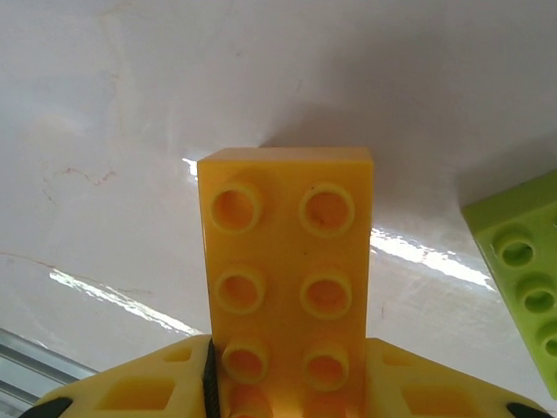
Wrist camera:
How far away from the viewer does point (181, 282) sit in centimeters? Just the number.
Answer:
16.1
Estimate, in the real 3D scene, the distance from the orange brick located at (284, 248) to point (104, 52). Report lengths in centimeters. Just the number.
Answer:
10.2
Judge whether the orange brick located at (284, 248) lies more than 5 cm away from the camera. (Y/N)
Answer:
Y
